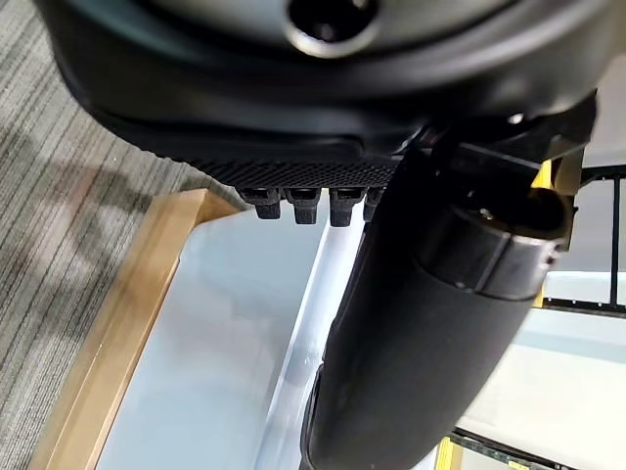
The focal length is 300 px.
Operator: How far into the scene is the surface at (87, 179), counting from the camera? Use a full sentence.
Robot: Along the camera's viewing axis, the surface at (87, 179) is 50 centimeters out.
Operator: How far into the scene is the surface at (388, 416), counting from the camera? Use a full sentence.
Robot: Along the camera's viewing axis, the surface at (388, 416) is 8 centimeters out.
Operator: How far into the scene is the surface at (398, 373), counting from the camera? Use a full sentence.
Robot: Along the camera's viewing axis, the surface at (398, 373) is 7 centimeters out.
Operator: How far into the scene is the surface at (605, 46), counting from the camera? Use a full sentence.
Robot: Along the camera's viewing axis, the surface at (605, 46) is 4 centimeters out.
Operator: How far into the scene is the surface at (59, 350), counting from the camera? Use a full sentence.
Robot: Along the camera's viewing axis, the surface at (59, 350) is 48 centimeters out.
